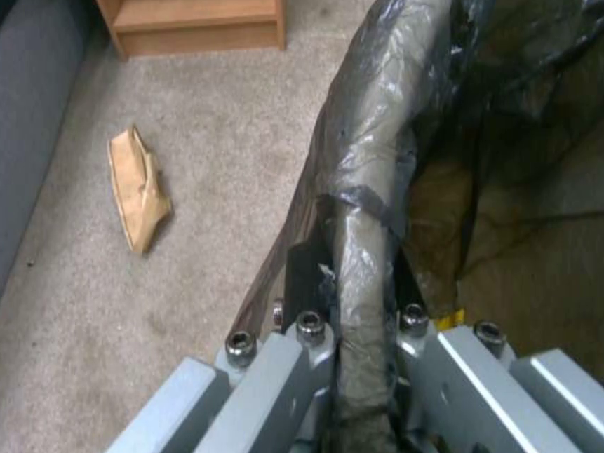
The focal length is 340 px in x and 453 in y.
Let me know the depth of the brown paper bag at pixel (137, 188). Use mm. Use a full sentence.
Looking through the camera, the brown paper bag at pixel (137, 188) is about 585 millimeters away.
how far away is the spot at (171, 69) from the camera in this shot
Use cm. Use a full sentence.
In camera coordinates, the spot at (171, 69) has a depth of 79.1 centimeters.
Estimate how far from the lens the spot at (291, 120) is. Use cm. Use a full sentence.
The camera is separated from the spot at (291, 120) by 69.8 centimeters.
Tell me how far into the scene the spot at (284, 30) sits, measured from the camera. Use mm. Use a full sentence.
The spot at (284, 30) has a depth from the camera of 801 millimeters.
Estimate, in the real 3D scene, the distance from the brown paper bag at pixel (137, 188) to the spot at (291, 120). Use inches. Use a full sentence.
The brown paper bag at pixel (137, 188) and the spot at (291, 120) sit about 12.0 inches from each other.
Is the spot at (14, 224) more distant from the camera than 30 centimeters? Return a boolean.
True
